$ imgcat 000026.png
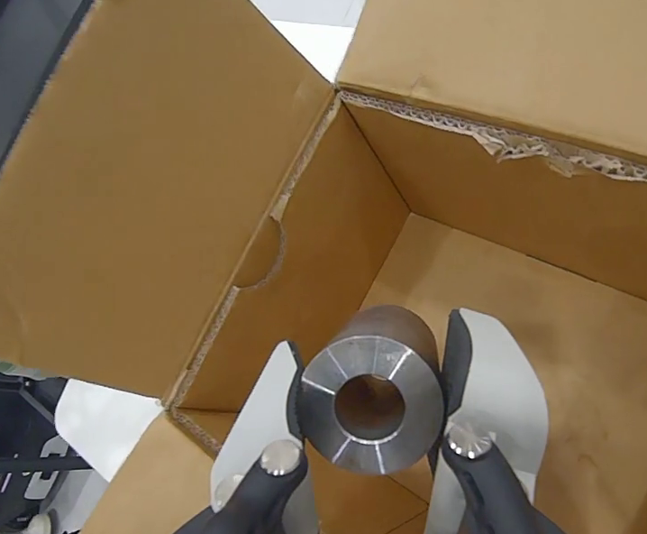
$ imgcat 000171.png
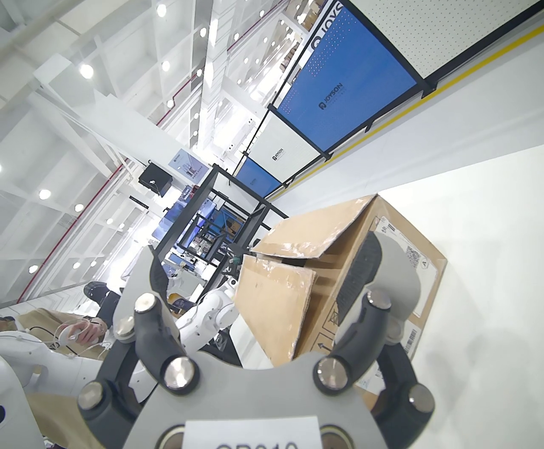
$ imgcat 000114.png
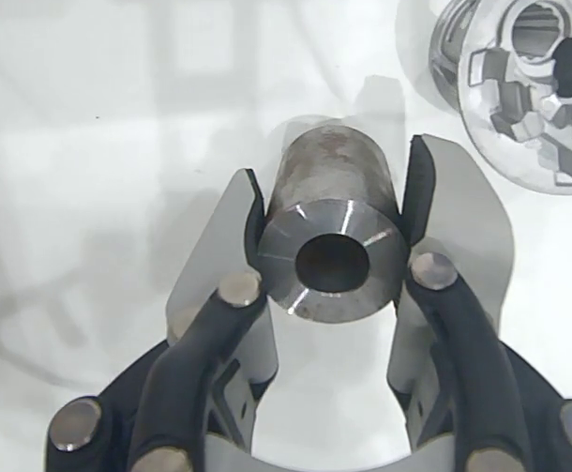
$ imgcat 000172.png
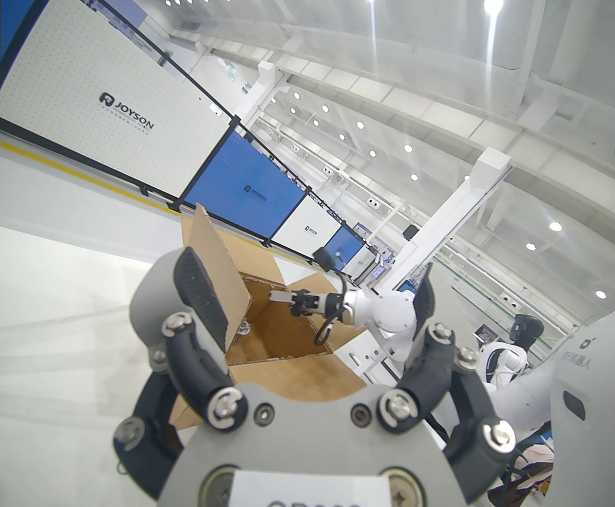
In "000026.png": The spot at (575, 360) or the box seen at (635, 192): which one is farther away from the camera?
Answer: the spot at (575, 360)
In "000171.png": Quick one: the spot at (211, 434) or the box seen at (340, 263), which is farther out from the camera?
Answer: the box seen at (340, 263)
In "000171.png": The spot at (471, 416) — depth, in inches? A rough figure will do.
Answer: 7 inches
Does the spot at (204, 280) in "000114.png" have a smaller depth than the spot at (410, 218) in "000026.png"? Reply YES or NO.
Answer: YES
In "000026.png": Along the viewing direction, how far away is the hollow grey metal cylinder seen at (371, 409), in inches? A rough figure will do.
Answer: 4 inches
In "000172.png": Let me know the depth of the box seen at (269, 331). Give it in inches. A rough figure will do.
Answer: 26 inches
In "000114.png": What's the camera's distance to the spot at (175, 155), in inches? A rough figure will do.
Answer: 6 inches
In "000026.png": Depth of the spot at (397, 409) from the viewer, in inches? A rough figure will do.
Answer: 4 inches
